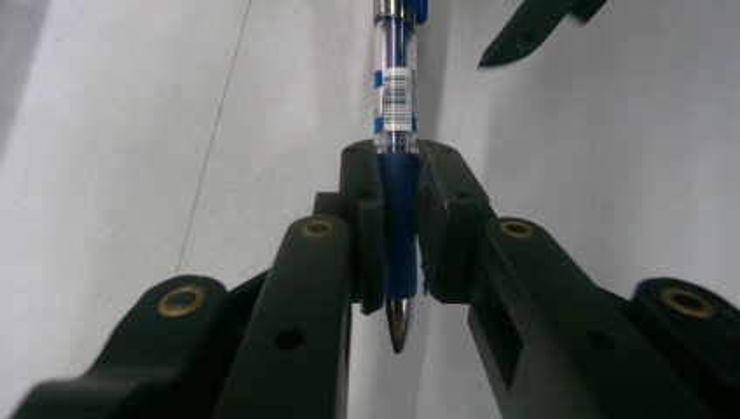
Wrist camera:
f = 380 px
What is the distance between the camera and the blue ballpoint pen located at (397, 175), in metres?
About 0.095 metres from the camera.
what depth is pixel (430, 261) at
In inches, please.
Somewhere near 3.6 inches.
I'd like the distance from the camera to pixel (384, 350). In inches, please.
Approximately 5.2 inches.
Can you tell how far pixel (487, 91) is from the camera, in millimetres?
147 millimetres, roughly.
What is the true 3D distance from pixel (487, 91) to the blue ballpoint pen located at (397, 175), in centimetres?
About 7.5 centimetres apart.
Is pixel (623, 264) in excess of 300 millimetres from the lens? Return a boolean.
False
